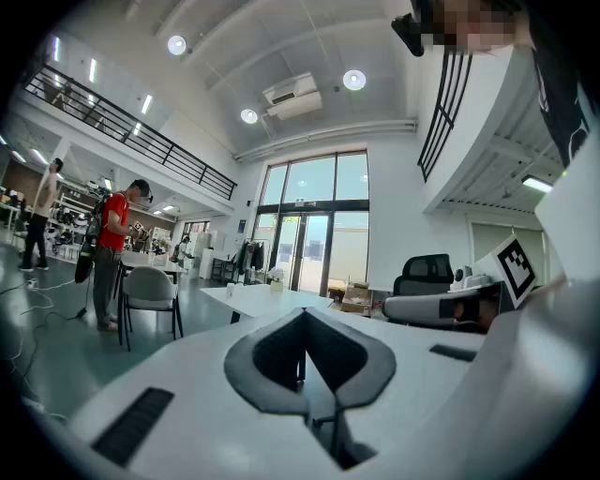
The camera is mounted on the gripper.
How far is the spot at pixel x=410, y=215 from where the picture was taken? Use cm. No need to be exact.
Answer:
I'd say 266 centimeters.
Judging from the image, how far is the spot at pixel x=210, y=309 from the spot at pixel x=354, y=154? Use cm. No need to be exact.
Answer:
Roughly 530 centimeters in a straight line.
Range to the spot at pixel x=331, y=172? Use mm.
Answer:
It's about 3989 millimeters away.
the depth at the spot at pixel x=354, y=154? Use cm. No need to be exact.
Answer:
It's roughly 381 centimeters from the lens.
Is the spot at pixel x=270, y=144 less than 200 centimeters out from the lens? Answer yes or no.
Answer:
no
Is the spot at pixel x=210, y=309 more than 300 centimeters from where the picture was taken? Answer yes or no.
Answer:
no
